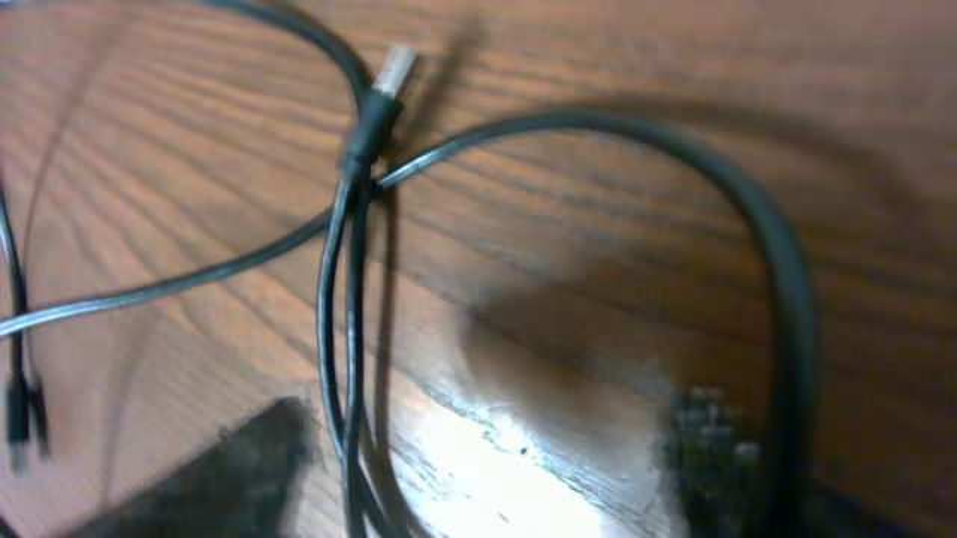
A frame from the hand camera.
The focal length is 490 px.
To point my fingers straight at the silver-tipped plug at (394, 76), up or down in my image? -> up
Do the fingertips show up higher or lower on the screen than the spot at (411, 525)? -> higher
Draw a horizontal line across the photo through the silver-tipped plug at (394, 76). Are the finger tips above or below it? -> below
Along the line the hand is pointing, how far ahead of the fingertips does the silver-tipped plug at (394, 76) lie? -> 7.3 centimeters
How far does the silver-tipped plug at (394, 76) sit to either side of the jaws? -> left by 2.3 centimeters
